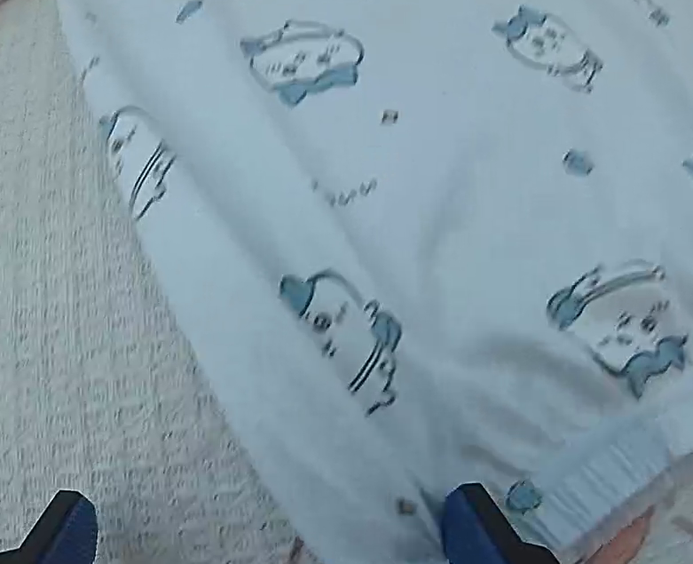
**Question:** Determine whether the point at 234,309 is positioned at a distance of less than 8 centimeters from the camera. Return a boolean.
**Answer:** false

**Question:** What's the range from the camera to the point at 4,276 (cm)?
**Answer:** 14.5 centimeters

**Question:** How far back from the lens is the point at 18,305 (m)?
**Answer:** 0.141 meters

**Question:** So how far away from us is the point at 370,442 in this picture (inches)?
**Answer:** 4.8 inches

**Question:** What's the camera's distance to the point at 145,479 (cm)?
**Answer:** 12.1 centimeters

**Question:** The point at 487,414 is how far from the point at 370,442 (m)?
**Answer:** 0.030 meters

